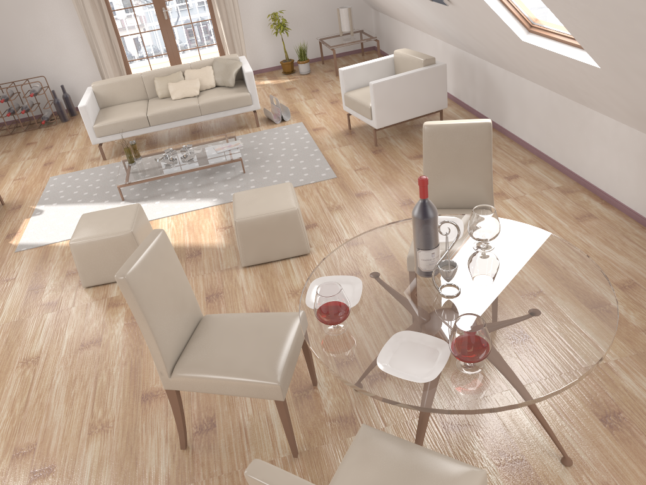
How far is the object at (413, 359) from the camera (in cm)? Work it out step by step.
Opposite edges: (383, 346), (444, 366)
True size: about 22.0 cm
Apparent size = sqrt((444 - 383)^2 + (366 - 346)^2) = 64 px
Focal length: about 560 px
Depth = focal length * true size / apparent size = 560 * 22.0 / 64 = 192.5 cm
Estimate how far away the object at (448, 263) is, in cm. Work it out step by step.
Opposite edges: (446, 220), (446, 298)
True size: about 29.5 cm
Apparent size = 298 - 220 = 78 px
Depth = focal length * true size / apparent size = 560 * 29.5 / 78 = 211.8 cm
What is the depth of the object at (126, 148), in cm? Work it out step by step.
Opposite edges: (122, 132), (132, 164)
True size: about 31.9 cm
Apparent size = sqrt((132 - 122)^2 + (164 - 132)^2) = 34 px
Depth = focal length * true size / apparent size = 560 * 31.9 / 34 = 525.4 cm
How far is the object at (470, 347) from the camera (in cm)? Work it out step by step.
Opposite edges: (470, 313), (470, 374)
True size: about 19.8 cm
Apparent size = 374 - 313 = 61 px
Depth = focal length * true size / apparent size = 560 * 19.8 / 61 = 181.8 cm
